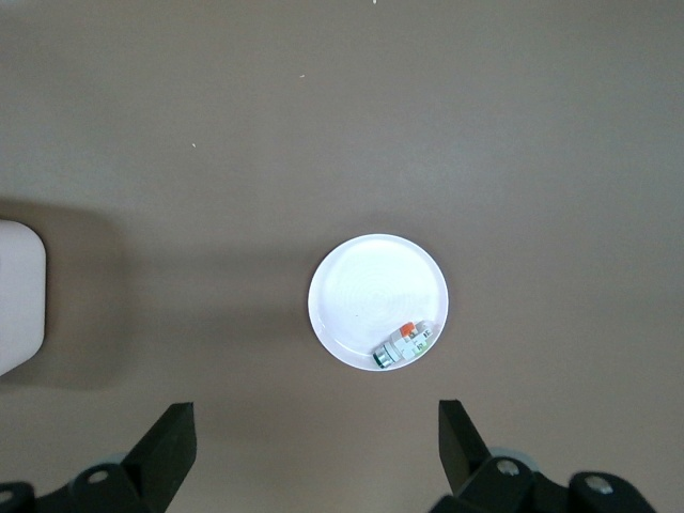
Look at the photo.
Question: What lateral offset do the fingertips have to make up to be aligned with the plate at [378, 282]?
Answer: Right 2.4 in.

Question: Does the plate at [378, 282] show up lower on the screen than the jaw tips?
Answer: No.

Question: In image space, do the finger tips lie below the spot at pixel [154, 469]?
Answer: No.

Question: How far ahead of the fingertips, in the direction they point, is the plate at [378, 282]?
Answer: 15.3 in.

